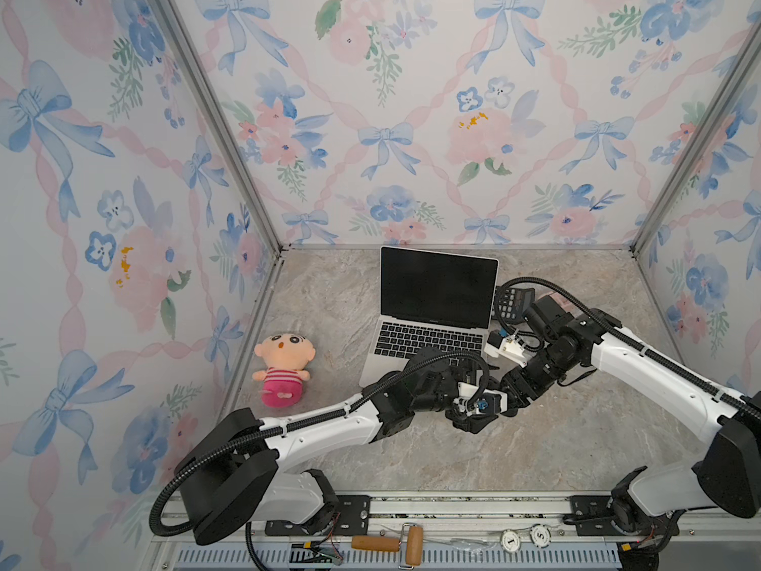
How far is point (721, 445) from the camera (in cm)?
42.1
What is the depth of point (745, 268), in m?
0.831
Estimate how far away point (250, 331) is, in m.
1.073
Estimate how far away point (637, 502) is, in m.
0.634
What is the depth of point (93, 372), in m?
0.587
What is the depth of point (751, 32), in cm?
78.9
